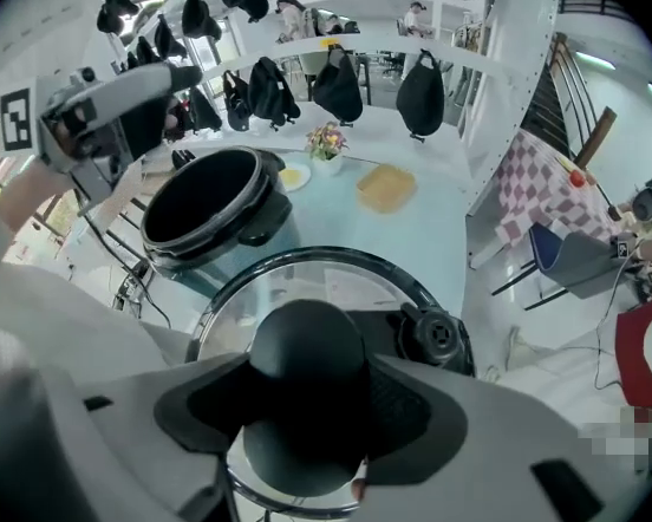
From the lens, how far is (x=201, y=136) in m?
0.833

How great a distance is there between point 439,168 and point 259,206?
707 millimetres

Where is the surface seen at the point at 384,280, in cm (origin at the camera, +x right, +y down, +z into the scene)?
(5.0, 1.6, 15.0)

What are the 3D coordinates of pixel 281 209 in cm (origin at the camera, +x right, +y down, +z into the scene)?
(-5.3, -6.3, 20.9)

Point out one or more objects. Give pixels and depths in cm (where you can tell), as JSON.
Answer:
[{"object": "counter", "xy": [409, 227], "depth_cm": 41.6}, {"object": "open pot", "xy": [212, 202], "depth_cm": 31.6}, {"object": "glass lid", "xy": [324, 261]}]

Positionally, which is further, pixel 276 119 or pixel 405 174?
pixel 276 119

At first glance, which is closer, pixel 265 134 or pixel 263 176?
pixel 263 176

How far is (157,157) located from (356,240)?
4.084 metres

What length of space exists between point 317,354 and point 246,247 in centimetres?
17.1

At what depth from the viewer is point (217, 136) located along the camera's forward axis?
809mm

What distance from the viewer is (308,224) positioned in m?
0.439

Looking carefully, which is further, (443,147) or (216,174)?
(443,147)

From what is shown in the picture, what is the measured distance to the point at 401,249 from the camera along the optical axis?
38.8 centimetres

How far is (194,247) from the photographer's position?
0.181m

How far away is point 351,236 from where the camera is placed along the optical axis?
41.3 centimetres

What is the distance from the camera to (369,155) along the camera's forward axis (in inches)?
24.89

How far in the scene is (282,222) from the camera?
0.678 ft

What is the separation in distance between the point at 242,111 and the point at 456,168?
0.952m
